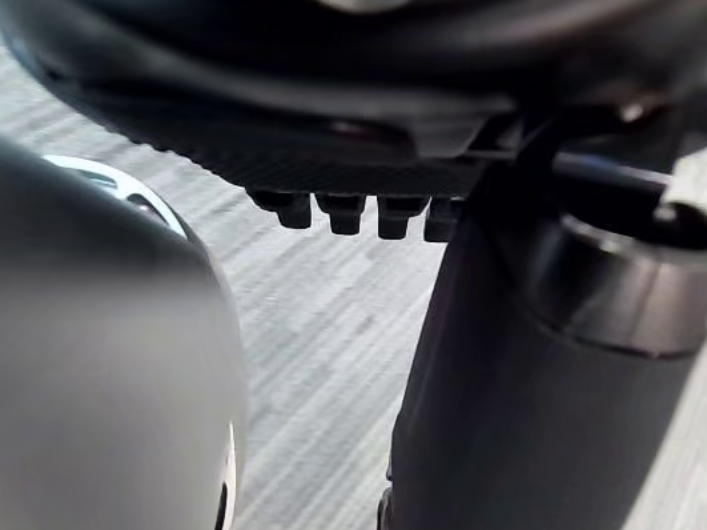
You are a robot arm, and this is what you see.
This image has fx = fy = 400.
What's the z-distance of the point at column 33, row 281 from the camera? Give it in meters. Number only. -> 0.135
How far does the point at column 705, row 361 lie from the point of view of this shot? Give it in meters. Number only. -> 0.955
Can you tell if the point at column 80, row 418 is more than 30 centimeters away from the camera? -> No
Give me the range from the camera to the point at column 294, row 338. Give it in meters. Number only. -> 0.562
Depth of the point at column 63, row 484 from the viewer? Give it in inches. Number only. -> 5.4
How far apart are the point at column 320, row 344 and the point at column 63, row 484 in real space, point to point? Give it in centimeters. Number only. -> 44.3
